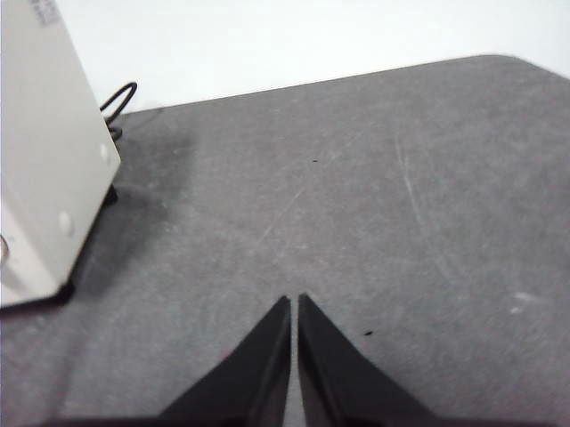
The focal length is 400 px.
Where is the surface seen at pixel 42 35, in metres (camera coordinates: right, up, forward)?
(-0.198, 0.141, 0.318)

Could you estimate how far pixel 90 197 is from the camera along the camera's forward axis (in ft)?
1.141

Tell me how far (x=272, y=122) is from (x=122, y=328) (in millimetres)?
364

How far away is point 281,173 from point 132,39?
372mm

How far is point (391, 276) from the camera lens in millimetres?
288

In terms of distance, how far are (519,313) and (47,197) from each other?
1.047ft

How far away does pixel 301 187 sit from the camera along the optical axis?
0.408 meters

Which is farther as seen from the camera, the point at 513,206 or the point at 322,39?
the point at 322,39

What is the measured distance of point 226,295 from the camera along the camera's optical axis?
29.3cm

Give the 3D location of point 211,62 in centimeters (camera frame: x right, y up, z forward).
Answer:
(-13.0, 24.3, 65.2)

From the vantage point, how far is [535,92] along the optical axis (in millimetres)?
528

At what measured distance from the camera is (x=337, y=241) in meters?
0.328

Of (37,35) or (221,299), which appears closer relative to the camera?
(221,299)

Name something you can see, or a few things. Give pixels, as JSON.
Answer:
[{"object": "black cable", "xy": [127, 98]}]

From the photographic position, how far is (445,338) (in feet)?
0.785

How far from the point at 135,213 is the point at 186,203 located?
0.051 m

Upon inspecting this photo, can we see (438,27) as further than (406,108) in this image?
Yes

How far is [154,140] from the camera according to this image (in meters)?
0.562
